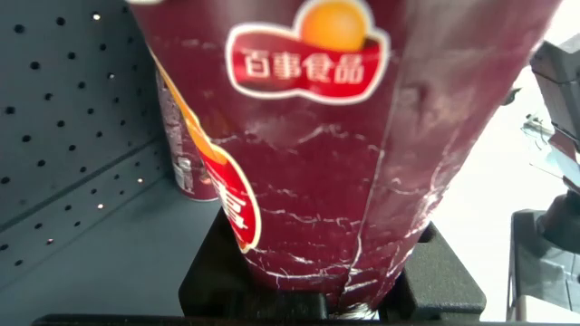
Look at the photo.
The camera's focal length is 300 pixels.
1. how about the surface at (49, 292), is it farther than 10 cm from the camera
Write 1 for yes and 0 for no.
1
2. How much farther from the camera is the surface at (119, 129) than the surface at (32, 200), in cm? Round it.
That's about 4 cm.
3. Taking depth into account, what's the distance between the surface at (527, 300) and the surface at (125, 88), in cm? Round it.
Roughly 54 cm in a straight line.
